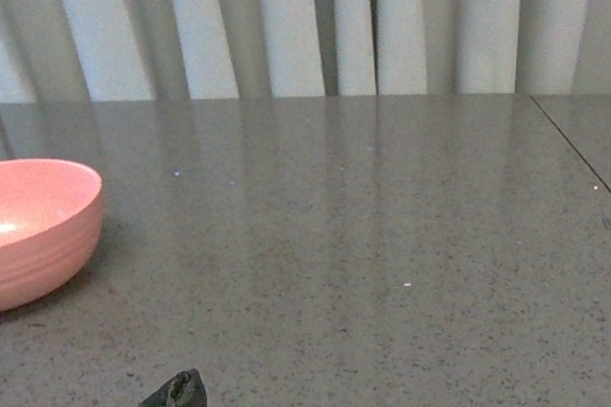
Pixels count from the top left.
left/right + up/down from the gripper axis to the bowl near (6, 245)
left 7.5 inches, down 2.7 inches
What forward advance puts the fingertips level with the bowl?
roughly 6.7 inches
